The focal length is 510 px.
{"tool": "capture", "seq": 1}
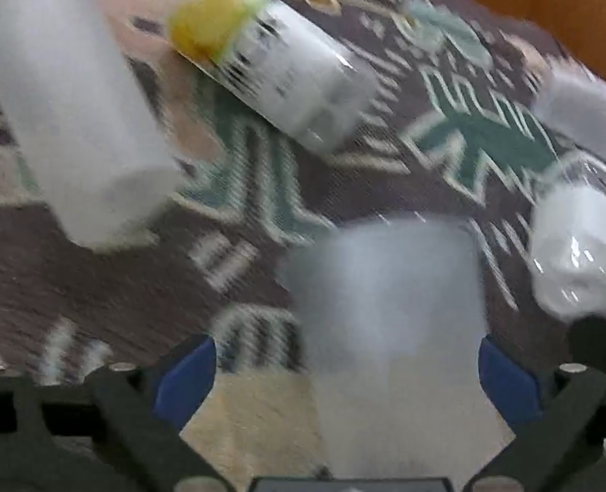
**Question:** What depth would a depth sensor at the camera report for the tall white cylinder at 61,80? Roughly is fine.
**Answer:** It's about 0.18 m away.

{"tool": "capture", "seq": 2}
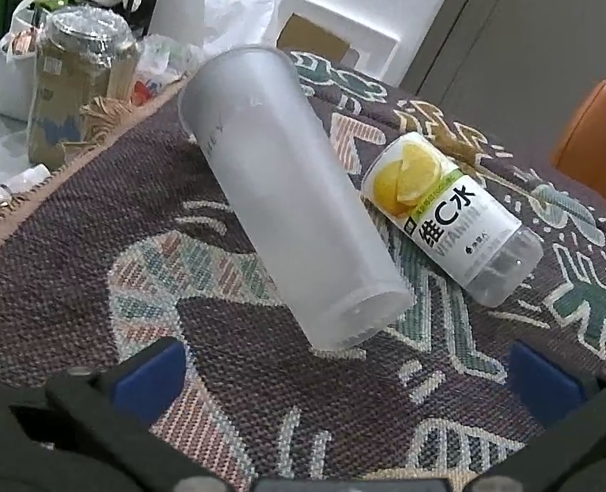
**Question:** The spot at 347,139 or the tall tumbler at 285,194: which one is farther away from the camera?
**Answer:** The spot at 347,139 lies farther out.

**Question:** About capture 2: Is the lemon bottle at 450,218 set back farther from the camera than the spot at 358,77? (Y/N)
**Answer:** N

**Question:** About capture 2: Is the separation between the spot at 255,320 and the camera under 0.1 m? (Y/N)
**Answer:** N

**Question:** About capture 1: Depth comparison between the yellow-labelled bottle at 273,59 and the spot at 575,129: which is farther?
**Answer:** The spot at 575,129 is the farther one.

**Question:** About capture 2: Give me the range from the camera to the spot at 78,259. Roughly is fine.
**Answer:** That's 0.24 m.

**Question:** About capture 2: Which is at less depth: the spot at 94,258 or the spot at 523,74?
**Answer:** Looks like the spot at 94,258.

